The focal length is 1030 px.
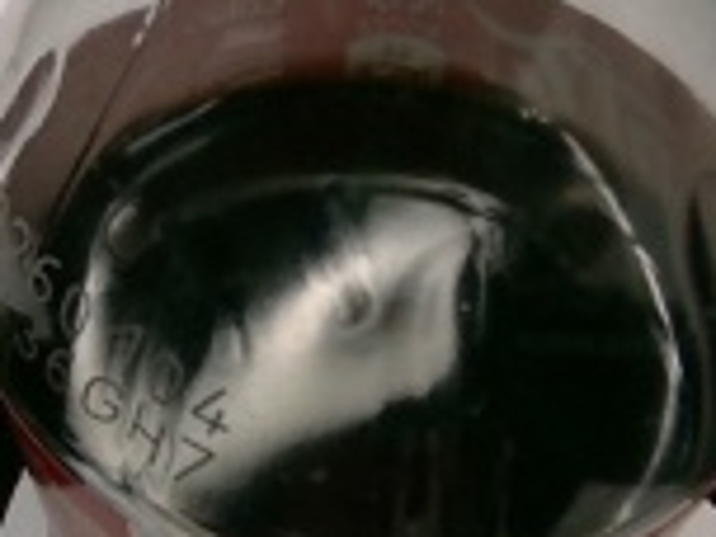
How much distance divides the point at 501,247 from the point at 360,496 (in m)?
0.019

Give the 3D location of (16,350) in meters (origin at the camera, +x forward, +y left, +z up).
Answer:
(0.073, 0.025, -0.006)

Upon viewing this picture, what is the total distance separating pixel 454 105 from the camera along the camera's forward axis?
0.070 meters

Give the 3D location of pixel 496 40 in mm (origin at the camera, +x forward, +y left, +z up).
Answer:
(71, -9, 16)

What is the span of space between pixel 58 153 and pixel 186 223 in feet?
0.038

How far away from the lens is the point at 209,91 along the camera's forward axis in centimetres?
7.1

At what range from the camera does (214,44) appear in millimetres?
71

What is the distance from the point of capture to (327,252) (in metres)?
0.069

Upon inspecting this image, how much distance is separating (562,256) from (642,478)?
0.62 inches

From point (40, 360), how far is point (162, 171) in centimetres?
1.6

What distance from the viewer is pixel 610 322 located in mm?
70

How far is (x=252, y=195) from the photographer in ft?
0.228

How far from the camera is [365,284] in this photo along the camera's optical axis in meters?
0.068

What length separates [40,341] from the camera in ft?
0.237

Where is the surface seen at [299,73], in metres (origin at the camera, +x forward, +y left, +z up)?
(0.070, 0.004, 0.013)

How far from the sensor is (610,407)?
7.0 centimetres

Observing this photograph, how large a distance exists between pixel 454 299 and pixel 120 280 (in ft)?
0.075
